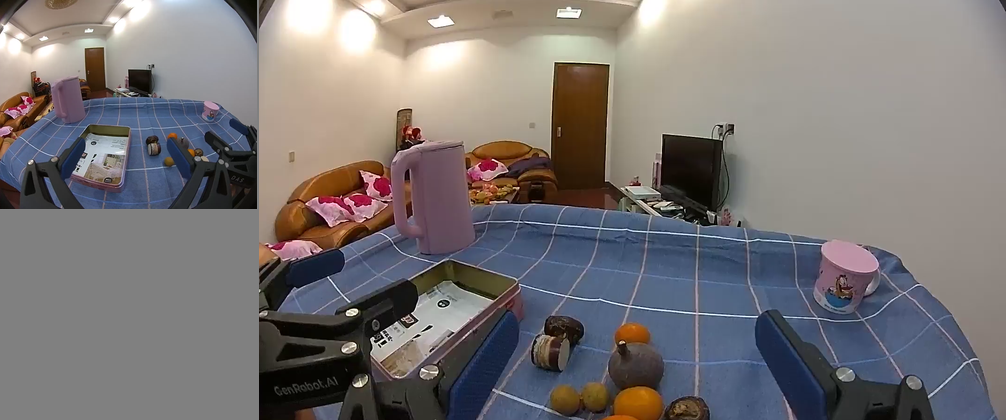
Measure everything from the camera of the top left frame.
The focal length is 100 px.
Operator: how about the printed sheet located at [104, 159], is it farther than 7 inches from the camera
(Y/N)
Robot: Y
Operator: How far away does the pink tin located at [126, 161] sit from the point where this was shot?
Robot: That's 0.204 metres.
